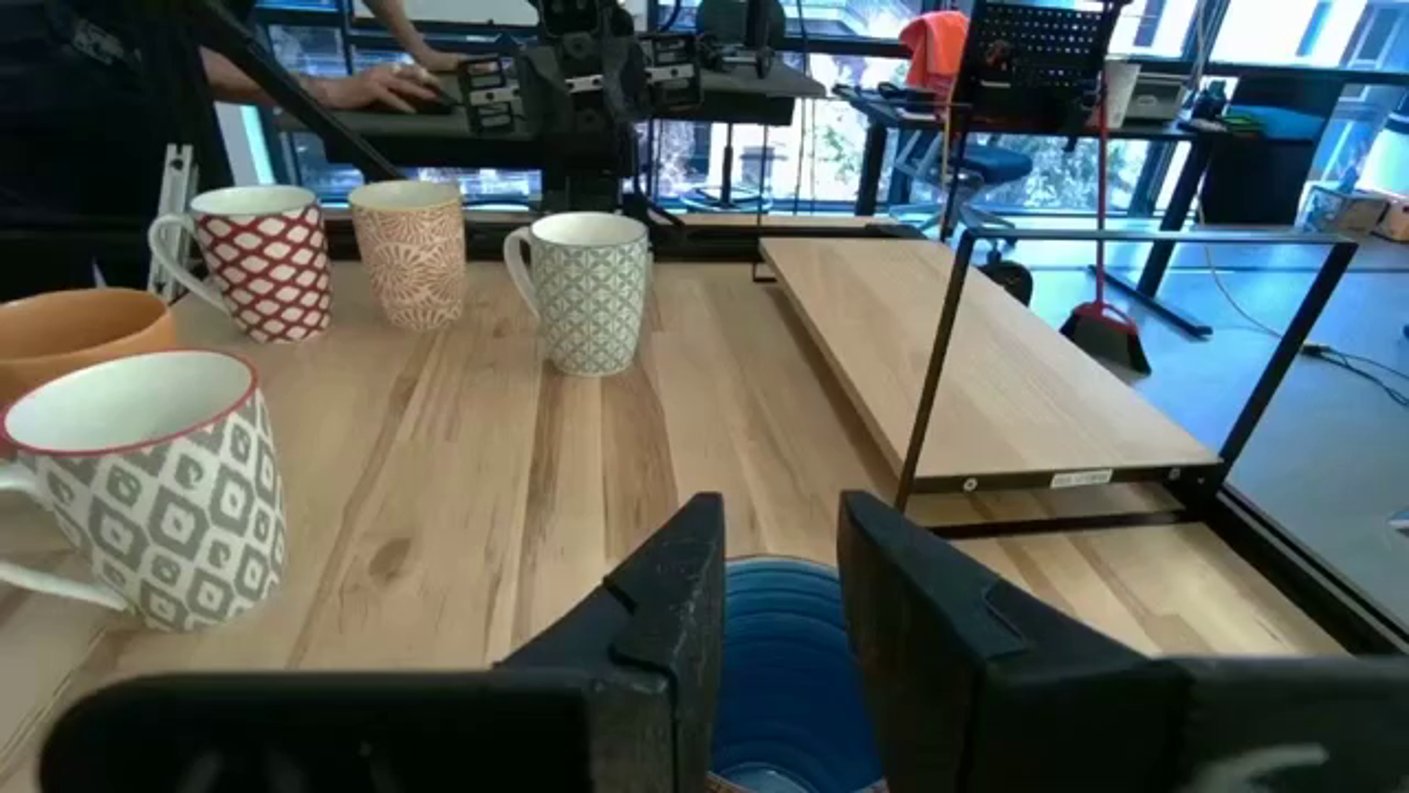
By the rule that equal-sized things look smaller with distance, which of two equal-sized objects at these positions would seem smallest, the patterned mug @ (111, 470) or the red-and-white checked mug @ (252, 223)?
The red-and-white checked mug.

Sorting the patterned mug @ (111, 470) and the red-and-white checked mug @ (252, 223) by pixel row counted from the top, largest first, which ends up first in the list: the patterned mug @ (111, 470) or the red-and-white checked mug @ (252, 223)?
The patterned mug.

